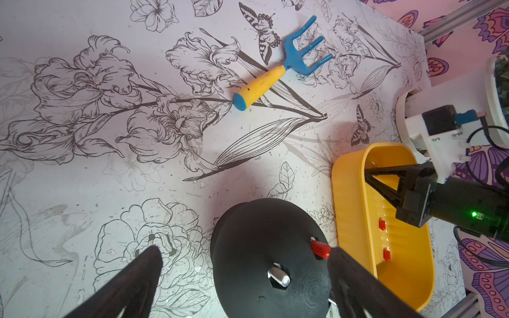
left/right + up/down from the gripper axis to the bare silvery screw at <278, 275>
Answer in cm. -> Go 2.3 cm to the right and 4.2 cm down.
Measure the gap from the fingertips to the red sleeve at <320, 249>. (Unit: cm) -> The gap is 7.6 cm.
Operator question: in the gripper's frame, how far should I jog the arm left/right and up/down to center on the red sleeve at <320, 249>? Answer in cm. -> In the gripper frame, pointing the fingers straight at the red sleeve at <320, 249> calls for a shift of 5.9 cm to the right and 3.6 cm down.
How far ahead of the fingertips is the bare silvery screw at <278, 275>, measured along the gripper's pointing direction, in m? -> The bare silvery screw at <278, 275>: 0.016 m.
